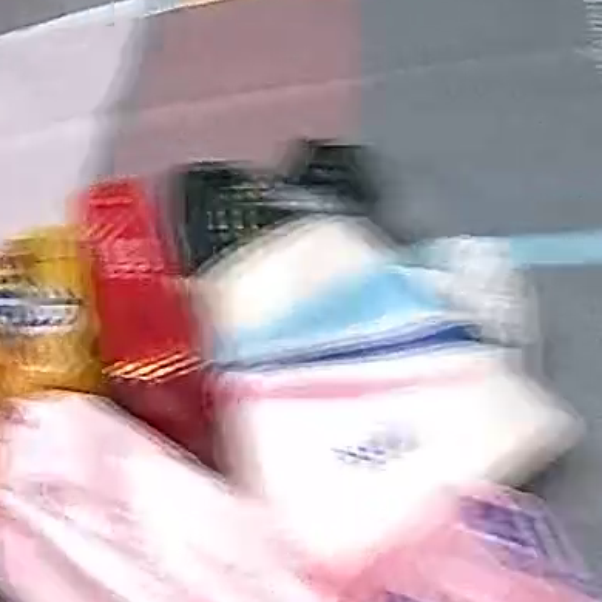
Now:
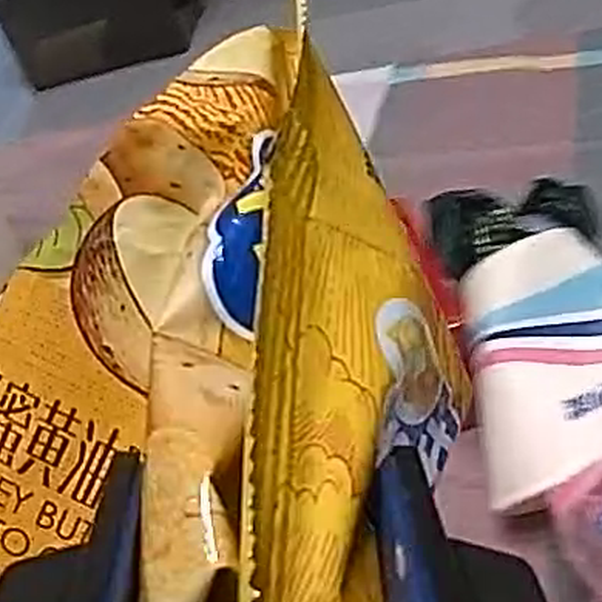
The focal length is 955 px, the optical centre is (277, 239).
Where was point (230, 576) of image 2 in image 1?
moved
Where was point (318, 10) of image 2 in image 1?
out of view
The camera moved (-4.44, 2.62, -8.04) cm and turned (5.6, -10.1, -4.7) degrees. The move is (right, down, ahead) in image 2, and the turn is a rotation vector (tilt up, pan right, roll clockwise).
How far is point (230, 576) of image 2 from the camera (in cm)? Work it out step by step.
Same point in image 1: it moved, so can't triangulate
Estimated depth ≈ 10.0 cm
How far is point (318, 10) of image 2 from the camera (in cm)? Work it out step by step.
Same point in image 1: out of view, so can't triangulate
Estimated depth ≈ 183.8 cm
